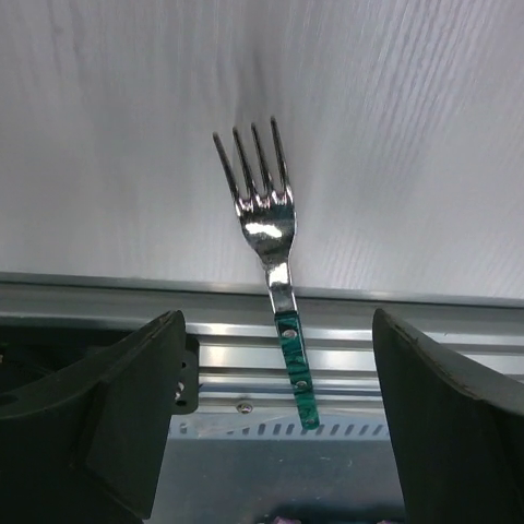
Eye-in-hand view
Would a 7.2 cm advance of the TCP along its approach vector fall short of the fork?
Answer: no
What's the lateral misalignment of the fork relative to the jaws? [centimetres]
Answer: 0.5 cm to the left
